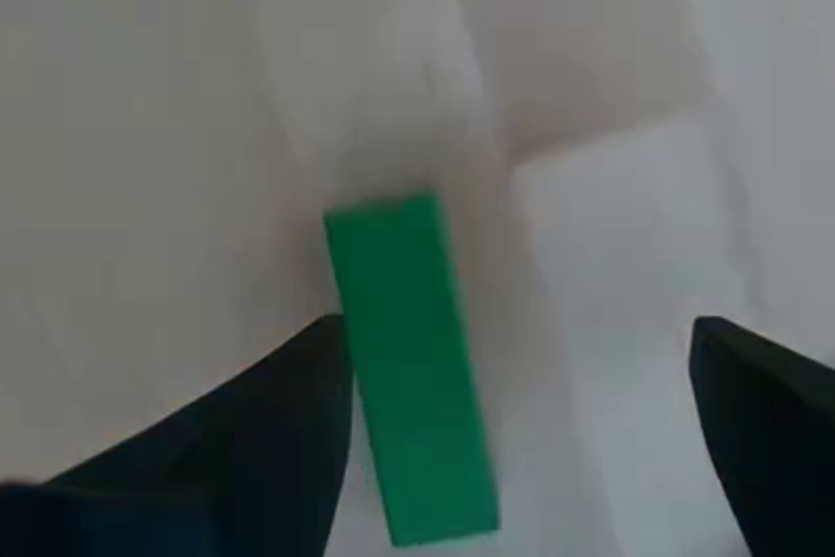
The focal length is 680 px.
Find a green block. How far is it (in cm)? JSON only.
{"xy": [388, 239], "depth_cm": 13.7}
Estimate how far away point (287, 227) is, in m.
0.154
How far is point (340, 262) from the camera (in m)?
0.137
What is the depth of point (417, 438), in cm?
13.9
